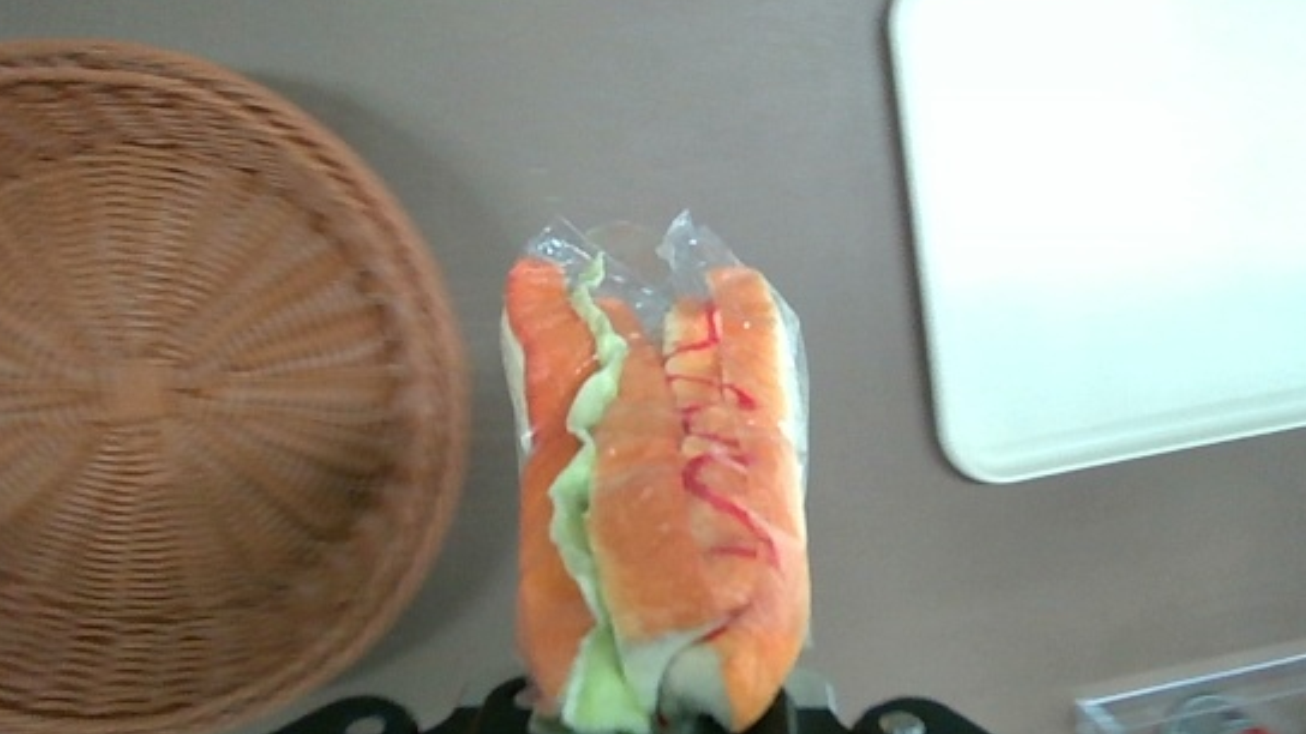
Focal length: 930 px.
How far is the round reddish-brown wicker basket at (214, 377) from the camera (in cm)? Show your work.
True size ≈ 27.8 cm
Edge pixels: (214, 65), (214, 728)
Size in pixels = 728 - 65 = 663 px
Distance from the camera = focal length · true size / size in pixels = 930 · 27.8 / 663 = 39.0 cm
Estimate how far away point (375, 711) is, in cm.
11.2
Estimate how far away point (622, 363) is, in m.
0.134
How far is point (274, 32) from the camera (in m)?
0.421
